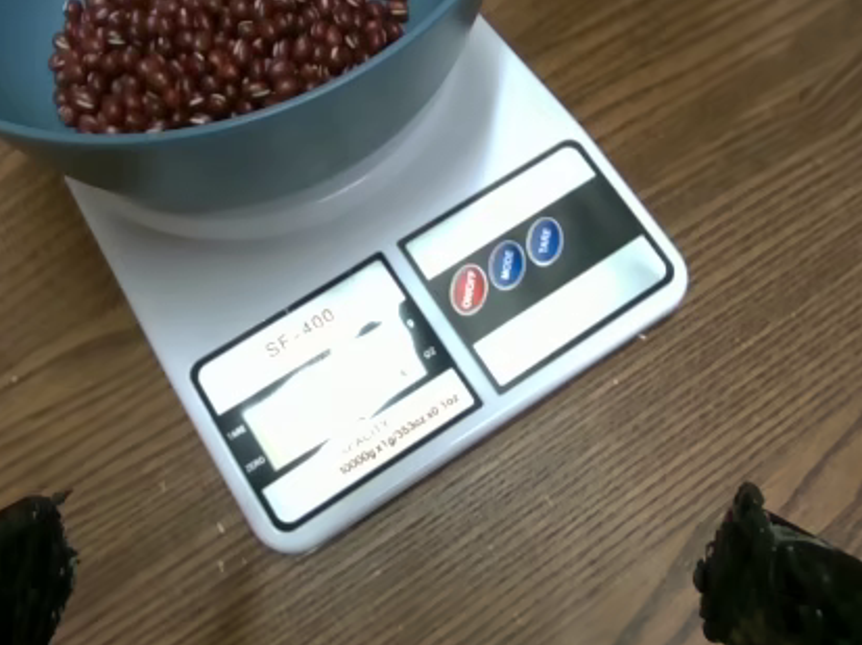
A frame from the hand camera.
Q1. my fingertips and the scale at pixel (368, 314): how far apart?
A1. Around 11.3 centimeters to the scale.

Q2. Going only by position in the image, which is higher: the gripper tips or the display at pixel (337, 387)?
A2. In the image, the display at pixel (337, 387) appears higher than the gripper tips.

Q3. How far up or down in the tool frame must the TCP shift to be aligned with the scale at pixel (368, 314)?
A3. It's 2.2 centimeters down in the gripper's frame.

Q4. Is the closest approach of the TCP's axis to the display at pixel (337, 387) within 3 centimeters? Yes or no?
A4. no

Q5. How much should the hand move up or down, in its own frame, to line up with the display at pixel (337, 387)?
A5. Move the gripper 3.8 centimeters down.

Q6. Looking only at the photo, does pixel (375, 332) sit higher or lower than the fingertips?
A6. Pixel (375, 332) is higher in the photo.

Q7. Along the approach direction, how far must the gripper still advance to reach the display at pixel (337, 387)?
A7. About 9.6 centimeters.

